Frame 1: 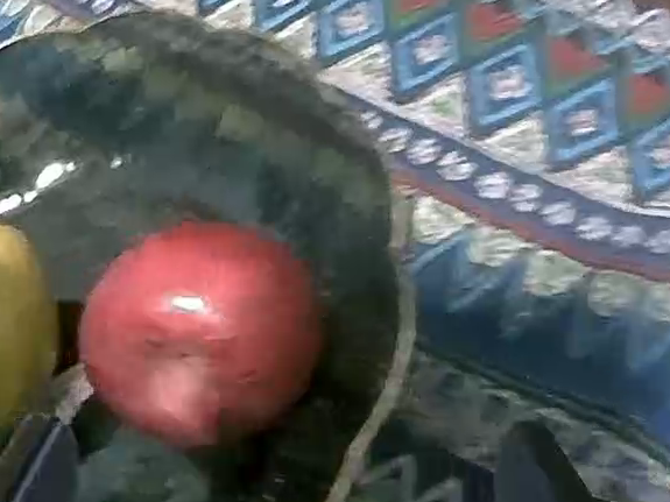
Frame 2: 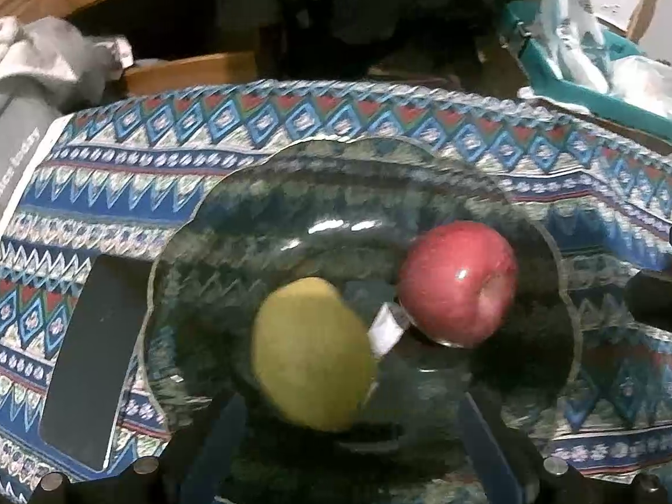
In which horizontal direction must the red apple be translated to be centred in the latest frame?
left

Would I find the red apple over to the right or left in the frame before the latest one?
left

